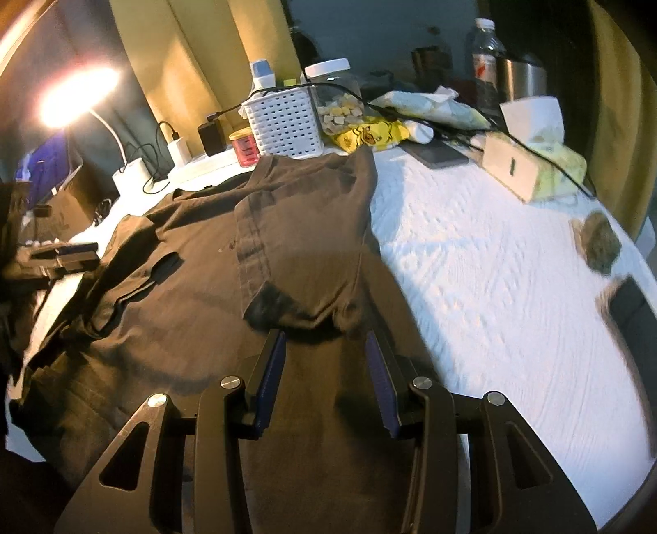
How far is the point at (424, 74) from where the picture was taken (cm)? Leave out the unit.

49.9

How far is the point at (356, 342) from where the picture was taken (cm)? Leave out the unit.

14.2

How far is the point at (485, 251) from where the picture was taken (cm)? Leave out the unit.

17.2

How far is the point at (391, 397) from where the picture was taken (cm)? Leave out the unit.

7.2

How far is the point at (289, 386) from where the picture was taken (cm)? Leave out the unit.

13.3

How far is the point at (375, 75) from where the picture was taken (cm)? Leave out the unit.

50.9

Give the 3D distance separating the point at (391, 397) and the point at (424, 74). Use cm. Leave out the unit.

75.1

